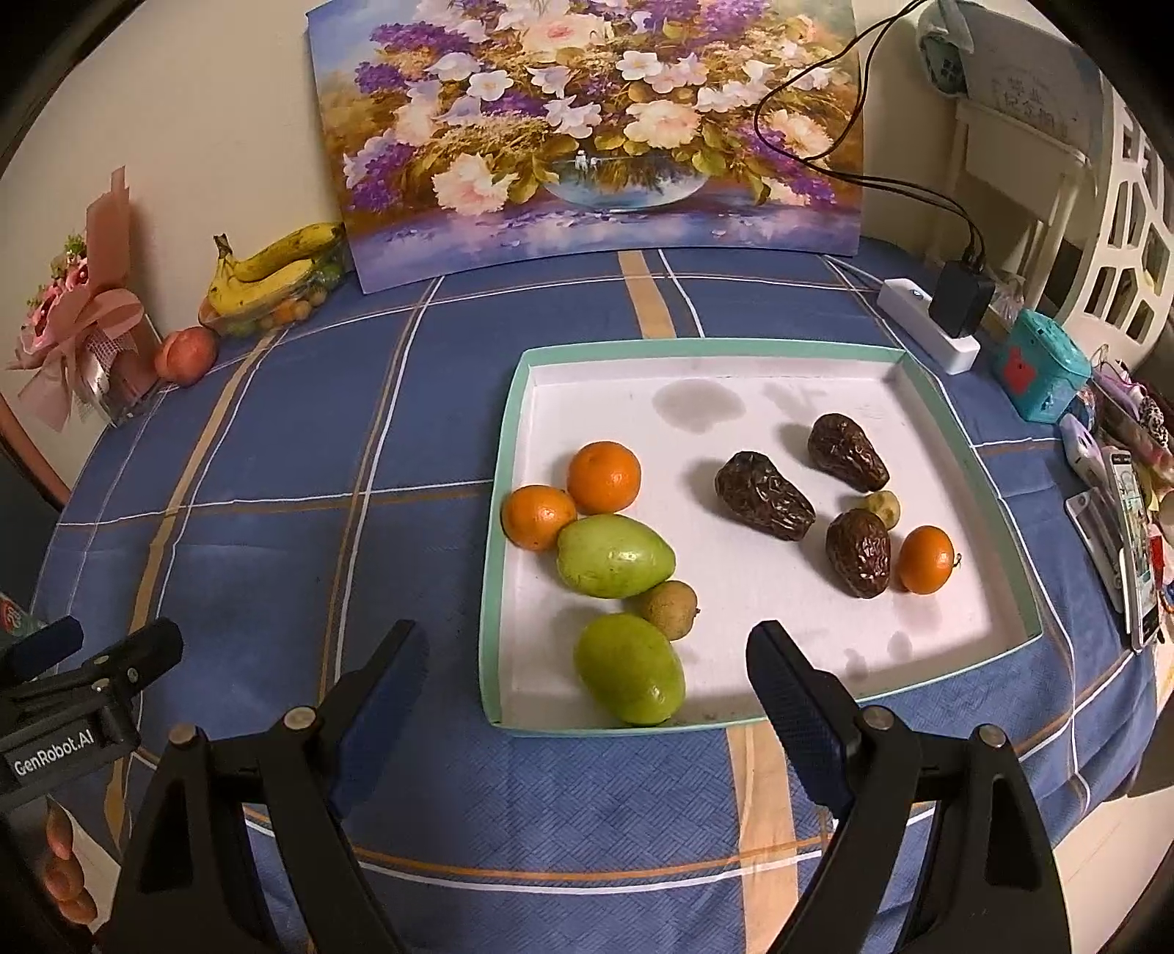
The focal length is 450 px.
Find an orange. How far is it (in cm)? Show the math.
Position in the image: (605, 472)
Endpoints: (567, 480), (639, 474)
Span in the image = √((639 − 567)² + (480 − 474)²) = 72 px
True span ≈ 3.6 cm
Depth = focal length × true span ÷ span in the image = 450 × 3.6 ÷ 72 = 22.5 cm
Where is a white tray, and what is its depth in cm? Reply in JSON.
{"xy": [687, 402], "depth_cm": 28.2}
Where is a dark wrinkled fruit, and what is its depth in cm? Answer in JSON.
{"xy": [752, 485], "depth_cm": 20.8}
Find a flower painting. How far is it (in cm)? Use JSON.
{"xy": [486, 130], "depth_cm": 32.2}
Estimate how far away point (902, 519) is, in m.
0.22
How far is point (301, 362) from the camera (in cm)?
36.7
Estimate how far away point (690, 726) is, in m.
0.15
